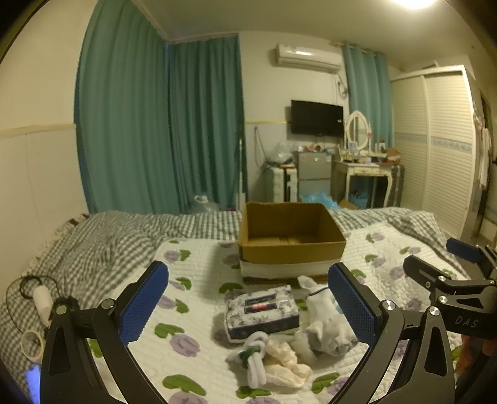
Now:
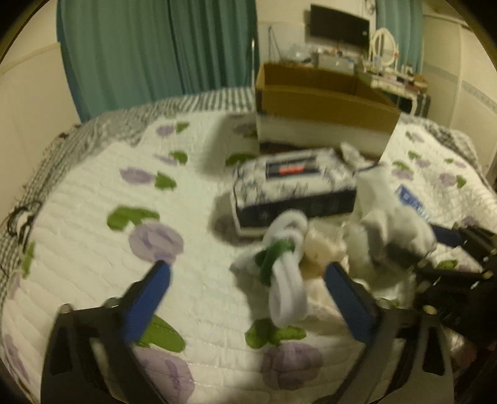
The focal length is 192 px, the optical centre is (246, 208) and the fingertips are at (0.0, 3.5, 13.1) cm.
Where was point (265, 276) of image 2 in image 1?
[244, 364]
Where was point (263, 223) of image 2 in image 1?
[243, 337]
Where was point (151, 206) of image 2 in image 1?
[177, 324]
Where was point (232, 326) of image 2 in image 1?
[228, 387]
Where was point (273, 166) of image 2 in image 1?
[249, 303]
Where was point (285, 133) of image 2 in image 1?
[260, 272]
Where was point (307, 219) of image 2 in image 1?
[267, 335]
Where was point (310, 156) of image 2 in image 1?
[272, 294]
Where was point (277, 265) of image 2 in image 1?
[250, 359]
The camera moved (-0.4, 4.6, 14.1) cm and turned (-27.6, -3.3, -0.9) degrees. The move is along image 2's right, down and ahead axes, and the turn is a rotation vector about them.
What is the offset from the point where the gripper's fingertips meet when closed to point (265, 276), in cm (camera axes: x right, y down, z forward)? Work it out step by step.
Same point in image 1: (244, 364)
Lens distortion: too large to triangulate
Estimated depth: about 13.4 cm
Right of the camera: about 1.4 cm
Down from the camera: about 5.0 cm
Offset = (right, down, depth) - fingertips = (1.4, 5.0, 13.4) - (0.0, 3.5, 13.1) = (1.4, 1.5, 0.3) cm
Would closing now pinch that exact spot? maybe
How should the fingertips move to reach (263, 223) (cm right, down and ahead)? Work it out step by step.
Same point in image 1: (243, 337)
Lens distortion: significant, but it mostly cancels in the depth
Corrected for the turn = (243, 337) rotated by (27.6, 3.3, 0.9) degrees = (253, 229)
Disparity in x = 253 - 263 = -10 px
Pixels from centre = 253 - 246 = 7 px
Depth = (focal length * move right - pixels from centre * move ahead) / disparity = (192 * (-0.4) - 7 * 14.1) / (-10) = (-76.8 - 98.7) / (-10) = -175.5 / (-10) = 17.6 cm
Right of the camera = (x - centre x) * depth / focal length = (263 - 246) * 17.6 / 192 = 1.6 cm
Down from the camera = (y - centre y) * depth / focal length = (223 - 208) * 17.6 / 192 = 1.4 cm
Offset = (right, down, depth) - fingertips = (1.6, 1.4, 17.6) - (0.0, 3.5, 13.1) = (1.6, -2.1, 4.5) cm
Would closing now pinch that exact spot? no
